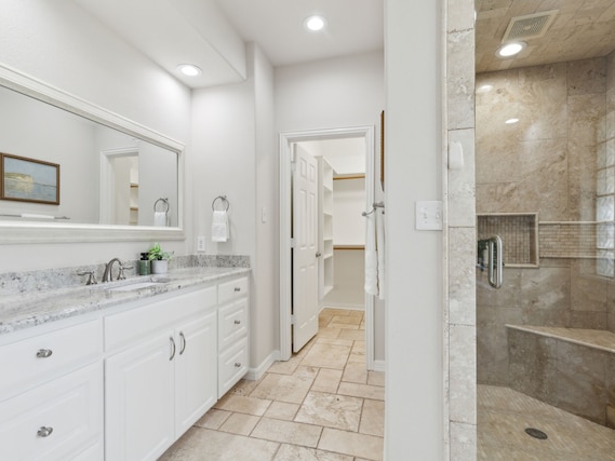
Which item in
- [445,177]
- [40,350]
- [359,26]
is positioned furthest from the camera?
[359,26]

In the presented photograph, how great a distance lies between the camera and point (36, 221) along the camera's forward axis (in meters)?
1.56

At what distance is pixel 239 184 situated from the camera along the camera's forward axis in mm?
2682

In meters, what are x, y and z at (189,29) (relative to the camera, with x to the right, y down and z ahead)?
(-0.73, -1.25, 2.00)

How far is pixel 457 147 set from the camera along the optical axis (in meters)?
1.32

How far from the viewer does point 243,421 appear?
2.04 meters

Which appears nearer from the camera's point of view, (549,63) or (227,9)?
(549,63)

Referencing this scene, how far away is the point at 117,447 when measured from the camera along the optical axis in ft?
4.32

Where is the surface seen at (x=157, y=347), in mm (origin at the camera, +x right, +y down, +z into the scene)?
(-731, 566, 1559)

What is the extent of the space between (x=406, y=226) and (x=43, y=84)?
74.4 inches

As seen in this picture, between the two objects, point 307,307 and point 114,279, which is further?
point 307,307

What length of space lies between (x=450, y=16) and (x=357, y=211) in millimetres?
3687

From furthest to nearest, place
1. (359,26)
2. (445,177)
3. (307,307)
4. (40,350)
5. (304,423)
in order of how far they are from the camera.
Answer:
(307,307) > (359,26) > (304,423) > (445,177) > (40,350)

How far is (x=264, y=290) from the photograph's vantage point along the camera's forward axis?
2794 millimetres

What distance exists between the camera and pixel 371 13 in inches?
93.7

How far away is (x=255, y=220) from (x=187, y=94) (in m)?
1.25

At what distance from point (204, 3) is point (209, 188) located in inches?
51.6

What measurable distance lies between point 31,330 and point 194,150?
2.06 metres

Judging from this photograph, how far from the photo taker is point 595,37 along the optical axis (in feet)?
5.49

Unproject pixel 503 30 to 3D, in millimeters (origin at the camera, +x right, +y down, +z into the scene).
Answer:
(945, -969, 1614)

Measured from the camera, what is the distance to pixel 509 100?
1.76 m

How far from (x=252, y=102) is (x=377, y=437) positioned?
2.54 metres

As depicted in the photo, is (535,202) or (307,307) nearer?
(535,202)
